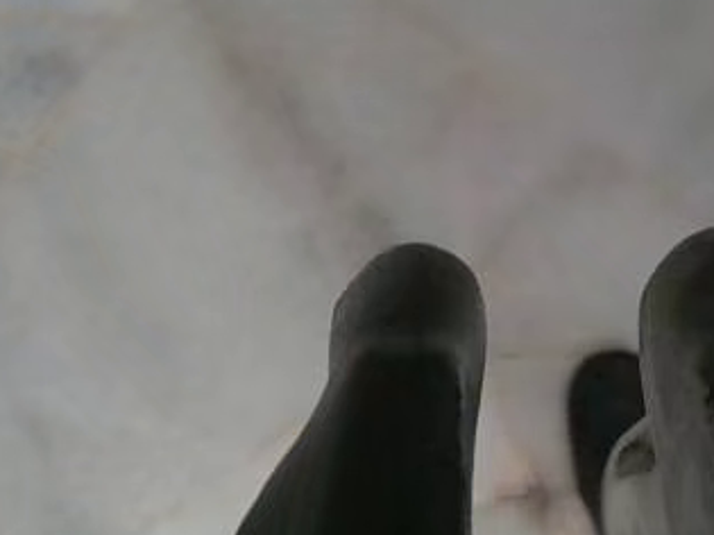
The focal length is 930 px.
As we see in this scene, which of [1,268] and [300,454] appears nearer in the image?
[300,454]

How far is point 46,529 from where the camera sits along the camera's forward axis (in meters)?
0.645

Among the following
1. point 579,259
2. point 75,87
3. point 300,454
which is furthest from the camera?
point 75,87

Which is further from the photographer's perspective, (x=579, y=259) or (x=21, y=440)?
(x=21, y=440)

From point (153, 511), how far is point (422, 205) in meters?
0.270

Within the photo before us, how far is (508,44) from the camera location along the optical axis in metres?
0.588

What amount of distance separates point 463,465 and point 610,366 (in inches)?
20.09

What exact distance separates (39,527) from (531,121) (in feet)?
1.386

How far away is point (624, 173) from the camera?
57.7cm

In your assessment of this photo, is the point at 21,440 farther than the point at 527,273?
Yes

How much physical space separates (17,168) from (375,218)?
0.242 m

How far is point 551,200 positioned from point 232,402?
9.78 inches

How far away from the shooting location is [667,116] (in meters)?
0.572

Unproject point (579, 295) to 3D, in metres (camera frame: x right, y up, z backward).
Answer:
(0.144, -0.019, -0.584)

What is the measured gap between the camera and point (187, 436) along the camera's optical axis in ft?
2.059

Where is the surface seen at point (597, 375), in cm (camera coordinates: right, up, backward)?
(15.6, -7.0, -58.1)

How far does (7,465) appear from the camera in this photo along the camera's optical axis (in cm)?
64.9

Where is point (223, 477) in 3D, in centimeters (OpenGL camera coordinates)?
(-8.6, -13.8, -62.4)

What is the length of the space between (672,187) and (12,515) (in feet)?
1.601

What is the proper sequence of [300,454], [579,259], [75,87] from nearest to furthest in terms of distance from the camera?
[300,454] → [579,259] → [75,87]

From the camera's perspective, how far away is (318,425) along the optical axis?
10.1 cm

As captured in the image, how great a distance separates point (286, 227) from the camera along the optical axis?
61.5cm

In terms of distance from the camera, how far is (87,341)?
0.639 meters
